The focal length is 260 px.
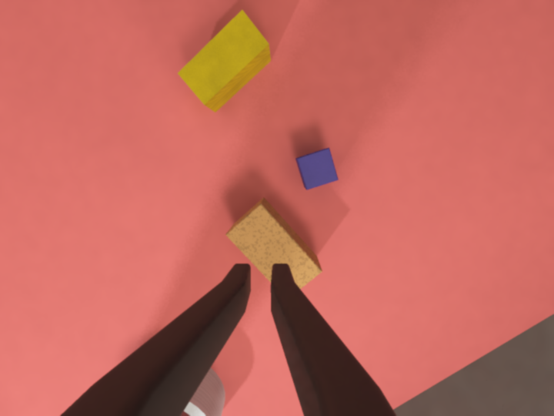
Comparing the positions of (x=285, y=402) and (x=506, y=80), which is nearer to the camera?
(x=506, y=80)

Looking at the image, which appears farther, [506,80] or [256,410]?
[256,410]

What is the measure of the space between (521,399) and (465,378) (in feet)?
0.292

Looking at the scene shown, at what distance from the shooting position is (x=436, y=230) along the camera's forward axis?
0.263 metres

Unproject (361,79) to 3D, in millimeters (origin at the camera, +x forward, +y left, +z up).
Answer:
(239, -77, 117)

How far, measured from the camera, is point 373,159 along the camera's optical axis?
252 millimetres

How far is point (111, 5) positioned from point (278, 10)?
14.8 cm

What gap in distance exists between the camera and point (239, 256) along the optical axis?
273 mm

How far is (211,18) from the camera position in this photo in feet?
0.762

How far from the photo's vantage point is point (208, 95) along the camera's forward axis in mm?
210

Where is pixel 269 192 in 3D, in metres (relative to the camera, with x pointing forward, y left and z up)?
(0.260, 0.007, 0.015)

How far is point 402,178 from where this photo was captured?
0.254m

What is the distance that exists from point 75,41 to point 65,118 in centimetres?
7.0

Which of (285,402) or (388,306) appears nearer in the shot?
(388,306)

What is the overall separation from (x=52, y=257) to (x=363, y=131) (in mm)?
345

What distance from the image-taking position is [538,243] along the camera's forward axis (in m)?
0.264

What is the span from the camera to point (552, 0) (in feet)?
0.735

